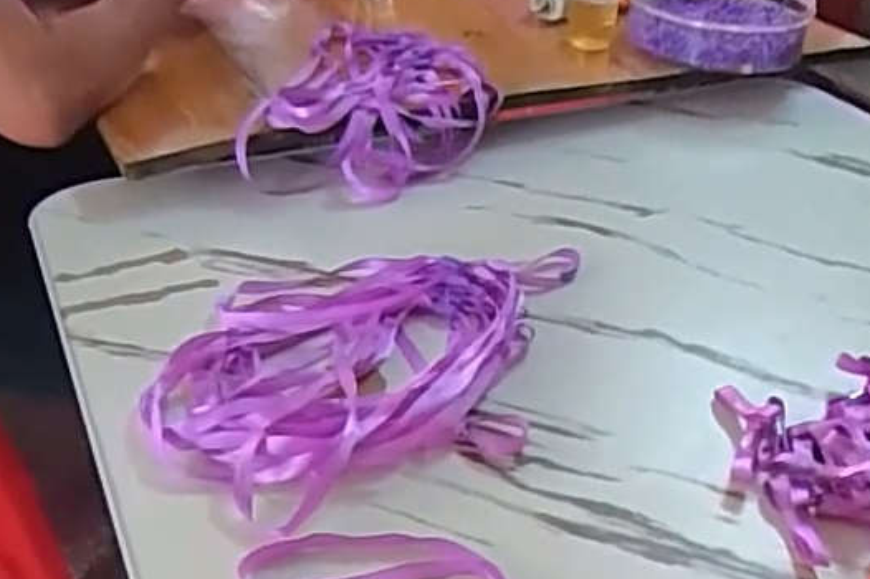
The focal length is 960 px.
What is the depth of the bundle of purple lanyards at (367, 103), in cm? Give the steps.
Edges: (246, 117), (490, 117)
Physical size ≈ 22.4 cm
Size in pixels = 490 − 246 = 244 px
Distance from the camera = focal length × physical size ÷ size in pixels = 960 × 22.4 ÷ 244 = 88.1 cm
